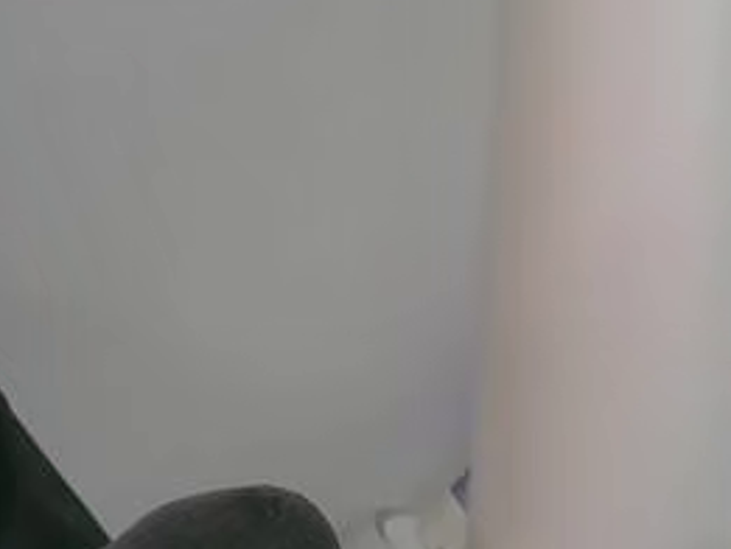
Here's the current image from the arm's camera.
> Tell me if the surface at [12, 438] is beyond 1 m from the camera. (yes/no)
no
